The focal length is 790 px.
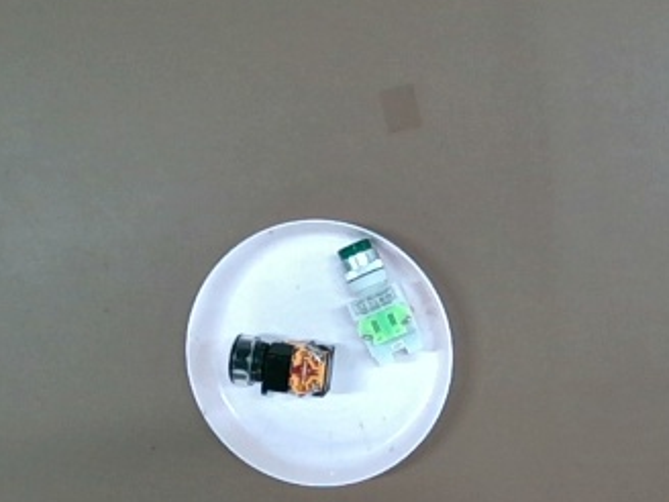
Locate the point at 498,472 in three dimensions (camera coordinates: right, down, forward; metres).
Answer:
(0.115, 0.156, 0.536)

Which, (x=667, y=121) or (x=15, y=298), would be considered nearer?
(x=667, y=121)

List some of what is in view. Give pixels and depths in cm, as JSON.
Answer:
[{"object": "orange switch", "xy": [282, 364], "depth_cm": 53.7}]

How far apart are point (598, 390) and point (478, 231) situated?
0.138m

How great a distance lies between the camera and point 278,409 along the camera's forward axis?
56.8cm

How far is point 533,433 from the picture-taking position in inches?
20.92

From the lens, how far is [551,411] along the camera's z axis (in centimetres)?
52.9

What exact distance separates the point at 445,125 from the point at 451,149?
1.7 centimetres

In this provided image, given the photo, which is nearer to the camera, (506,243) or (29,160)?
(506,243)

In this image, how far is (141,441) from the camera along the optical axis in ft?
1.937

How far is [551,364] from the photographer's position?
1.738 feet

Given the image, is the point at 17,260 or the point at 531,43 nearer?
the point at 531,43

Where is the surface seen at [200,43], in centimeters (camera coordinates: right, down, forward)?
(-8.8, -14.0, 58.3)

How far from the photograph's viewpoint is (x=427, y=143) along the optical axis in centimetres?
54.9

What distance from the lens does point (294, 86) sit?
569 millimetres

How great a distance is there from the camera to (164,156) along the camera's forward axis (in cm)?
58.8

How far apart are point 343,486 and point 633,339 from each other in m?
0.230

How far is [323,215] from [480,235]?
11.0 centimetres
